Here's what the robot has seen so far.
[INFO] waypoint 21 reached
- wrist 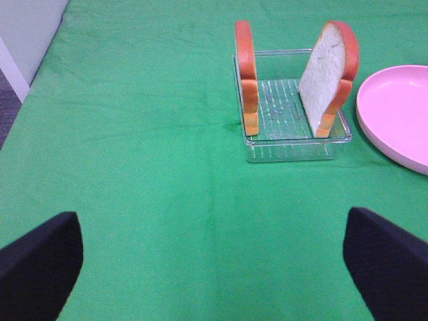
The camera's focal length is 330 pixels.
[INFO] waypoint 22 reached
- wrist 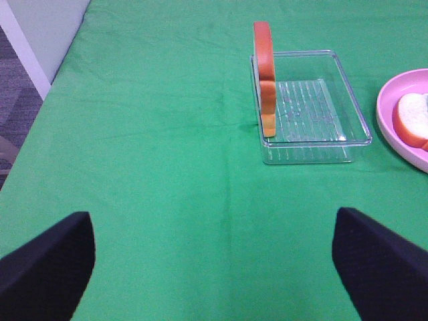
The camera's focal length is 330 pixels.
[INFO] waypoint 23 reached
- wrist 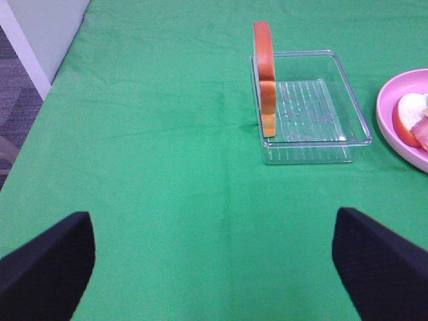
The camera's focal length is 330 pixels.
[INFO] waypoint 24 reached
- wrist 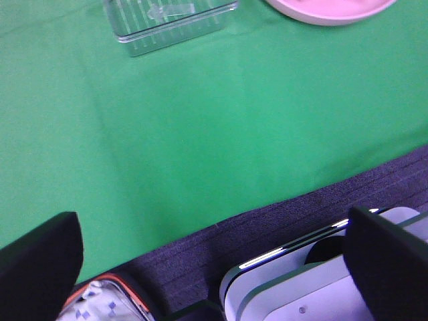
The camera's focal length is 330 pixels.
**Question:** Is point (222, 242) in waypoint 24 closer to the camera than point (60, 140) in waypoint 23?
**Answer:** nope

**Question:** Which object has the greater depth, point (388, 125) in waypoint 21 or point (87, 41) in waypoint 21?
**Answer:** point (87, 41) in waypoint 21

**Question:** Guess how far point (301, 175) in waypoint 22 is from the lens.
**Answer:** approximately 0.431 m

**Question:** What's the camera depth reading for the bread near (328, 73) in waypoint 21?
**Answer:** approximately 0.428 m

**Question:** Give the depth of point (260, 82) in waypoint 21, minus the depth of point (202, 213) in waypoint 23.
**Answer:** 0.154 m

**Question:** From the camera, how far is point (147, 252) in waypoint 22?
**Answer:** approximately 0.373 m

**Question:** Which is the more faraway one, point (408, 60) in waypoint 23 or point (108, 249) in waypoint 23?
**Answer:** point (408, 60) in waypoint 23

